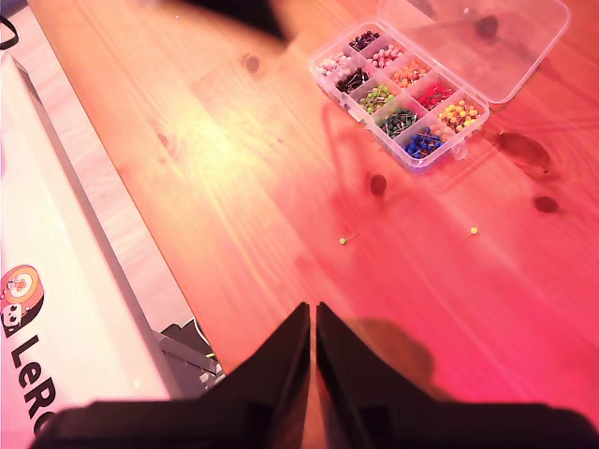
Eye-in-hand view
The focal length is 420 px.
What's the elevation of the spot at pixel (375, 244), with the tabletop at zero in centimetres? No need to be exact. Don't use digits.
Zero centimetres.
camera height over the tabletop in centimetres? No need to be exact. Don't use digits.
Twenty-six centimetres.
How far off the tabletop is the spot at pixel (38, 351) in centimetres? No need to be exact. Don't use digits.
Two centimetres.
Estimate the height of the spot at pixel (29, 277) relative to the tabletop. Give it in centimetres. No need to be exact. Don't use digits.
Two centimetres.
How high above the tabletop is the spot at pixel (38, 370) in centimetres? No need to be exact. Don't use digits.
Two centimetres.
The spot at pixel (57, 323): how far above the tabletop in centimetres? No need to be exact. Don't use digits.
Two centimetres.
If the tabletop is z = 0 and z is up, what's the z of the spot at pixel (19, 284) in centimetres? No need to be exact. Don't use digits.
Two centimetres.
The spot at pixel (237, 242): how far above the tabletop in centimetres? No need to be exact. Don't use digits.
Zero centimetres.
